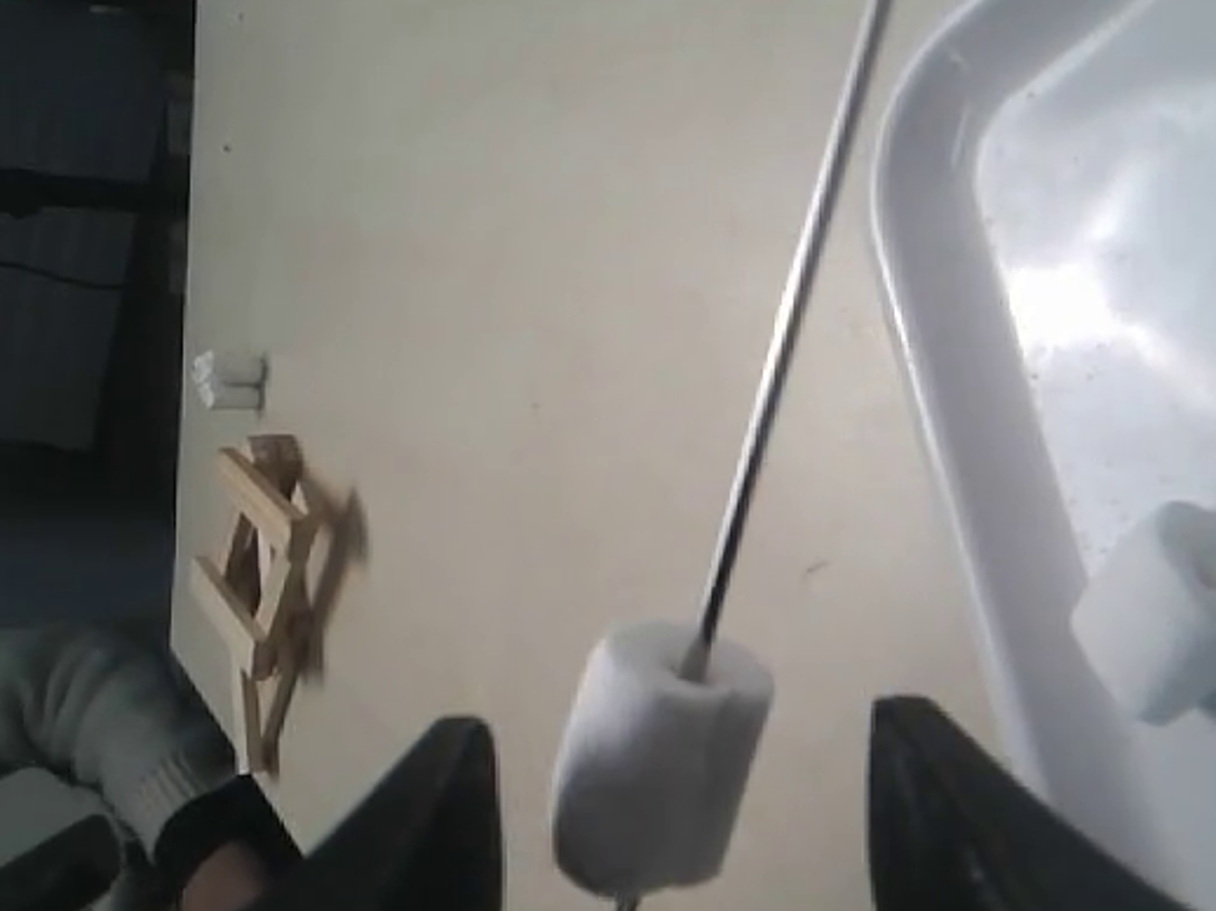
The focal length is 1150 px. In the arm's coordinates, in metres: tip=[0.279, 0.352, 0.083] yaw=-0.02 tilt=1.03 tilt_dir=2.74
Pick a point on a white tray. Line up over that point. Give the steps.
White tray: at (1151, 184)
Where the gripper would land: (1141, 721)
Error right in the picture ≈ -0.013 m
Error up in the picture ≈ 0.080 m
Picture right, in the arm's axes = (cos(yaw), sin(yaw)) = (cos(-0.02), sin(-0.02)) = (1.000, -0.020)
Picture up, in the arm's axes = (-sin(yaw), cos(yaw)) = (0.020, 1.000)
Move = error right × picture right + error up × picture up = -0.013 × (1.000, -0.020) + 0.080 × (0.020, 1.000) = (-0.011, 0.080) m
Goal = tip + move = (0.279, 0.352) + (-0.011, 0.080) = (0.268, 0.432) m
Distance to move = √((-0.011)² + 0.080²) = 0.081 m
Lined up to begin with (within 0.02 m)? 0.081 ≥ 0.02, so no
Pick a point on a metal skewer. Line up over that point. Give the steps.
Metal skewer: at (858, 73)
Where the gripper would land: (1141, 721)
Error right in the picture ≈ -0.079 m
Error up in the picture ≈ 0.113 m
Picture right, in the arm's axes = (cos(yaw), sin(yaw)) = (cos(-0.02), sin(-0.02)) = (1.000, -0.020)
Picture up, in the arm's axes = (-sin(yaw), cos(yaw)) = (0.020, 1.000)
Move = error right × picture right + error up × picture up = -0.079 × (1.000, -0.020) + 0.113 × (0.020, 1.000) = (-0.077, 0.115) m
Goal = tip + move = (0.279, 0.352) + (-0.077, 0.115) = (0.202, 0.467) m
Distance to move = √((-0.077)² + 0.115²) = 0.138 m
Lined up to begin with (within 0.02 m)? 0.138 ≥ 0.02, so no
